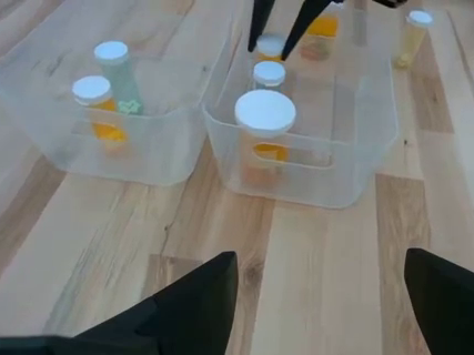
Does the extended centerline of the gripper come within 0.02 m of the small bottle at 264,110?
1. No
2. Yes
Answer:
1. No
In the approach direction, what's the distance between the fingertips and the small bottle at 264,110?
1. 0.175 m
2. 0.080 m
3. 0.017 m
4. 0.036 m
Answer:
1. 0.175 m
